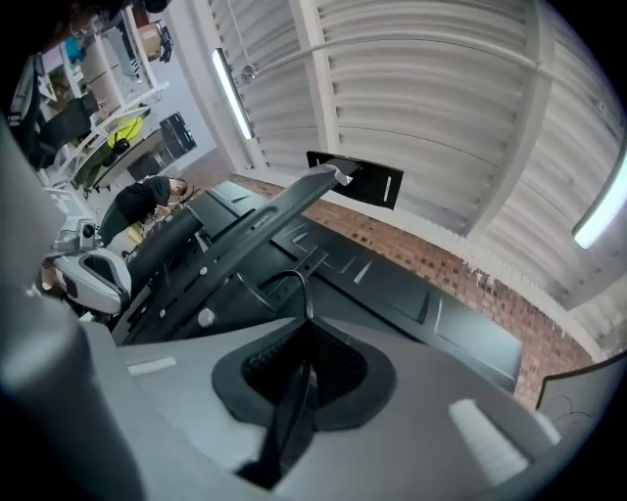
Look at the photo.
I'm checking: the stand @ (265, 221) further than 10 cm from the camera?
yep
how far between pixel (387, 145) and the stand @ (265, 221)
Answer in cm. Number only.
136.8
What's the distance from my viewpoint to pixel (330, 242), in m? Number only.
0.315
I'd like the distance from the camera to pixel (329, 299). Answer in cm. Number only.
22.9
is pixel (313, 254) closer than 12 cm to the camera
nope
